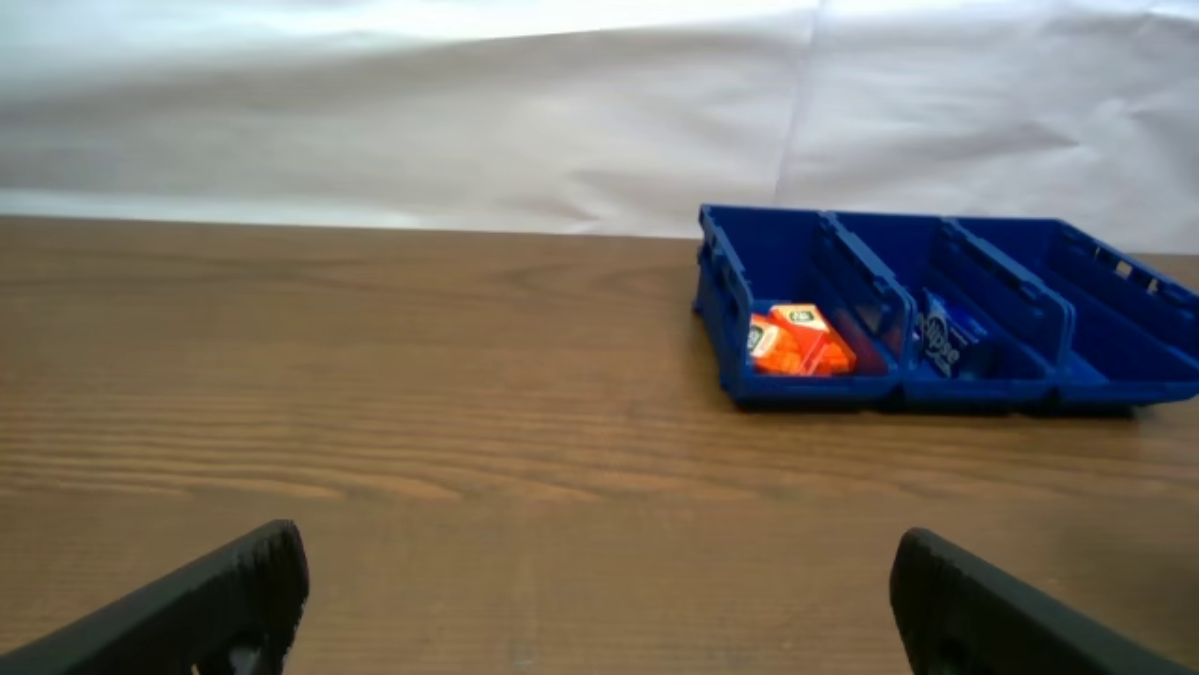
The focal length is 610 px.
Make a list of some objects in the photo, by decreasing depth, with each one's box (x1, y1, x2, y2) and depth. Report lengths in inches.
1. blue plastic bin: [695, 204, 912, 405]; 19.1 in
2. dark blue packet: [916, 289, 995, 379]; 16.0 in
3. blue plastic bin: [955, 218, 1199, 405]; 15.8 in
4. orange snack packet: [770, 304, 856, 375]; 15.7 in
5. orange snack packet: [748, 315, 826, 375]; 15.2 in
6. blue plastic bin: [822, 212, 1073, 407]; 15.1 in

